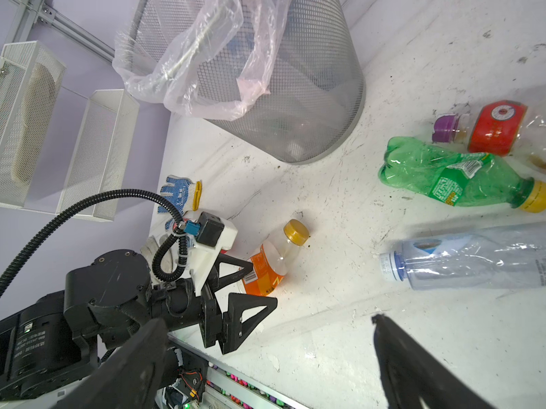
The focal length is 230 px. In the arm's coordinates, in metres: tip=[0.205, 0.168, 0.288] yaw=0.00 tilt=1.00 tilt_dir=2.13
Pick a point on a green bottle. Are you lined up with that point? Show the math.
Green bottle: at (462, 179)
Where the gripper would land if lowered vertically: (400, 295)
Offset right in the image ≈ 0.088 m
Offset up in the image ≈ 0.117 m
Image right, in the arm's axes = (cos(yaw), sin(yaw)) = (cos(0.00), sin(0.00)) = (1.000, 0.000)
Image up, in the arm's axes = (-sin(yaw), cos(yaw)) = (0.000, 1.000)
Move = offset right × image right + offset up × image up = 0.088 × (1.000, 0.000) + 0.117 × (0.000, 1.000) = (0.088, 0.117) m
New position = tip + move = (0.205, 0.168) + (0.088, 0.117) = (0.293, 0.285) m
Distance to move = √(0.088² + 0.117²) = 0.146 m
Lined up (within 0.02 m)? 0.146 ≥ 0.02, so no
